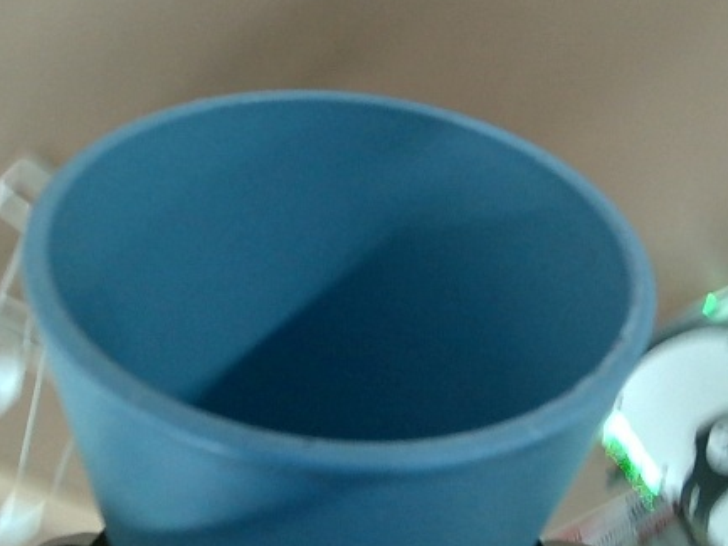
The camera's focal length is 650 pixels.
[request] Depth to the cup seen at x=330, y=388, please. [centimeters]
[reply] 15.3 centimeters
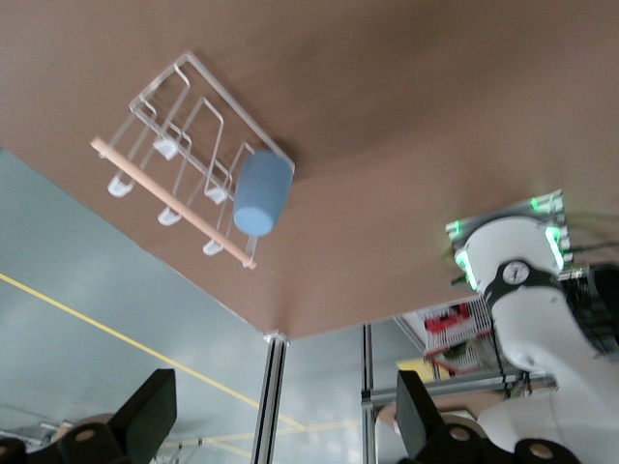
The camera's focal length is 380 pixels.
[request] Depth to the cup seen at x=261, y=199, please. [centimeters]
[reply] 50.8 centimeters
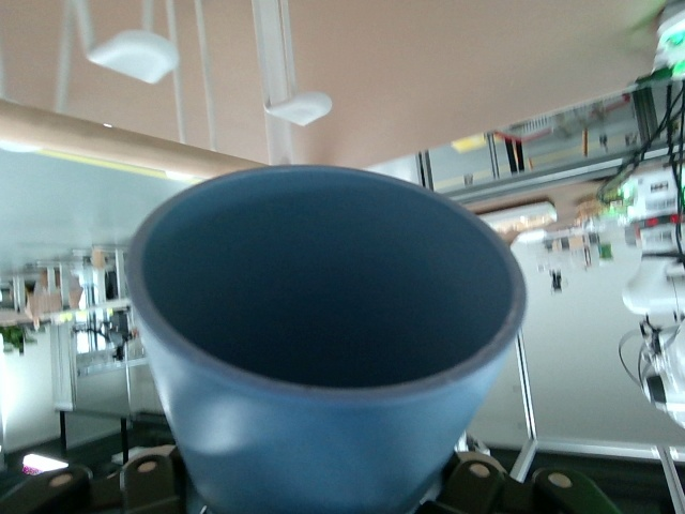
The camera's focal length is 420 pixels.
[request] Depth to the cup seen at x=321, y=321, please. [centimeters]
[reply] 13.3 centimeters
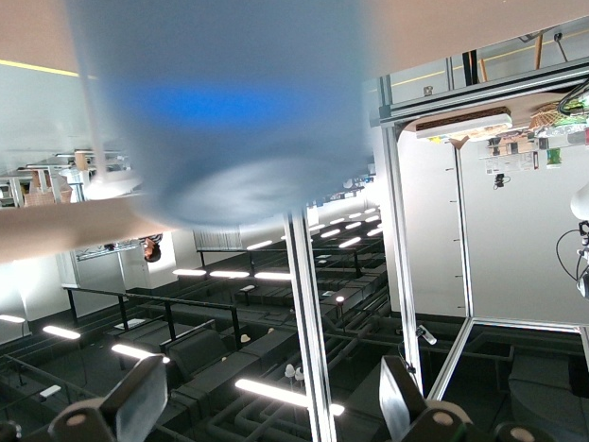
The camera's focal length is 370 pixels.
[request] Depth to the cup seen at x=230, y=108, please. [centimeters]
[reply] 13.4 centimeters
